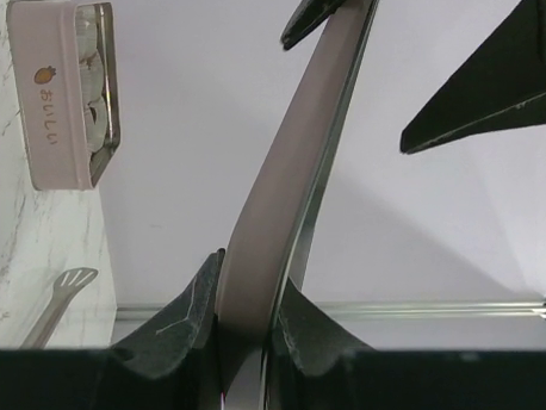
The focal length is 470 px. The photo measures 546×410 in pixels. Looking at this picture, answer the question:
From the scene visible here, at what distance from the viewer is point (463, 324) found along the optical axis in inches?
39.52

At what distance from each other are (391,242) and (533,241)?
0.280m

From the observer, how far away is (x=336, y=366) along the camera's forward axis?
0.034 m

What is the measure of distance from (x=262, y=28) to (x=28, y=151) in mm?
363

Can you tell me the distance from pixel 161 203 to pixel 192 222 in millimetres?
67

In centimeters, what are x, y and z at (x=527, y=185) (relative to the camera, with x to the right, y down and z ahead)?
(45.0, -3.5, 84.5)

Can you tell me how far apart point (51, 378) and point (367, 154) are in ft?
2.542

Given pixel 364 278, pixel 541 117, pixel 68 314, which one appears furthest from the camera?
pixel 364 278

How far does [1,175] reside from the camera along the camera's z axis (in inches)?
15.01

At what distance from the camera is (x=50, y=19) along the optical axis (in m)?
0.390

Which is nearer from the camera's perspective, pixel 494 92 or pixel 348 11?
pixel 348 11

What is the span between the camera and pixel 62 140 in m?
0.432

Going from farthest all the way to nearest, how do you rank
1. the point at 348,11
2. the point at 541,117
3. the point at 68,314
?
1. the point at 68,314
2. the point at 541,117
3. the point at 348,11

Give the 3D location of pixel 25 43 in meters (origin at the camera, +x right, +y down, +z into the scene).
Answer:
(-0.218, -0.143, 0.394)

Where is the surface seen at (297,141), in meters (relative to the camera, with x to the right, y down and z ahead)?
(0.005, -0.015, 0.106)

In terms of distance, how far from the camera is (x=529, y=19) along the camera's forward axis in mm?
171

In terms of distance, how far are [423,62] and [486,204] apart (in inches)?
12.45

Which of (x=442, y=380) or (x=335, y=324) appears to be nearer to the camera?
(x=442, y=380)

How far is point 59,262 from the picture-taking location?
1.763 ft

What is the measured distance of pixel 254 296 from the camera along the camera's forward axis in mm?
93

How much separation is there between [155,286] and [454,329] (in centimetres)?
62.5

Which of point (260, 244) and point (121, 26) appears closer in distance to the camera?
point (260, 244)

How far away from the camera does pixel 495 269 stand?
96.5cm
